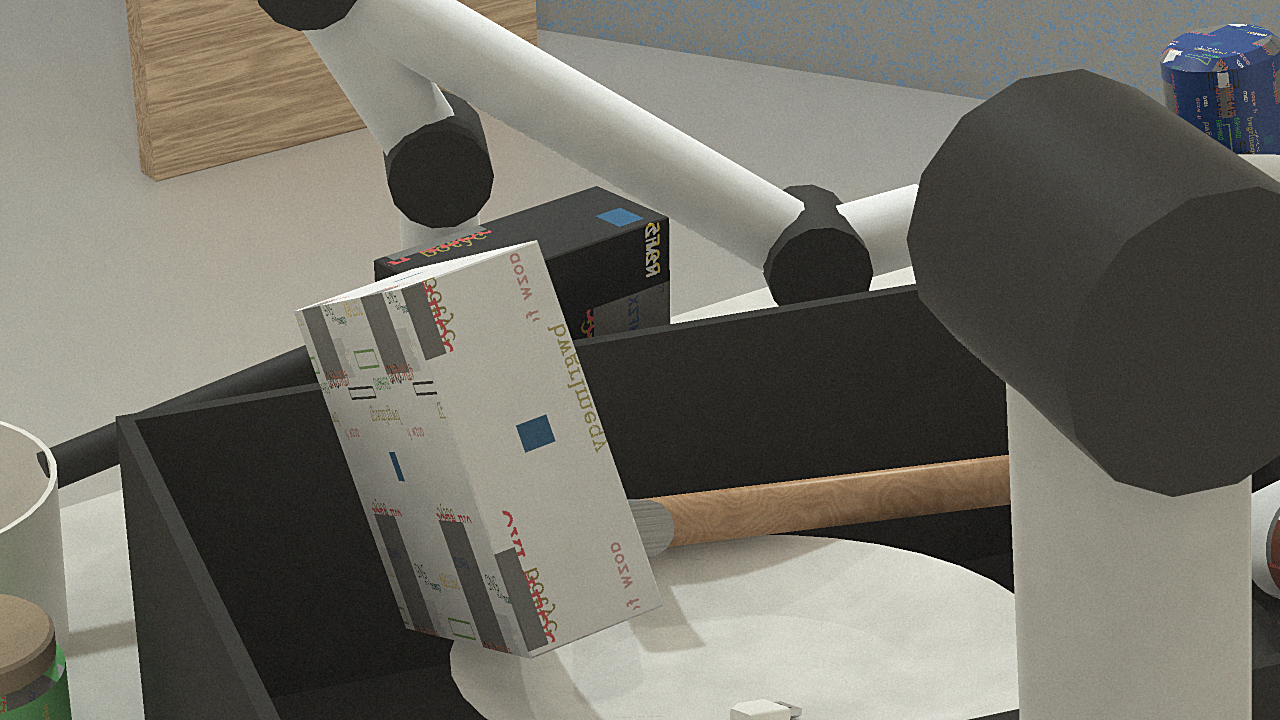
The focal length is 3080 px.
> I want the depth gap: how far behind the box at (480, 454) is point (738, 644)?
20 centimeters
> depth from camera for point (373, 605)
155 centimeters
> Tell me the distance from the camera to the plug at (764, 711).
133 centimeters
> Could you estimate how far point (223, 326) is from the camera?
380 centimeters
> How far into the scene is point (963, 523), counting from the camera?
166 centimeters
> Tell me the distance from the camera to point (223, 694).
130 centimeters
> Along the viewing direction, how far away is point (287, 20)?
168 centimeters
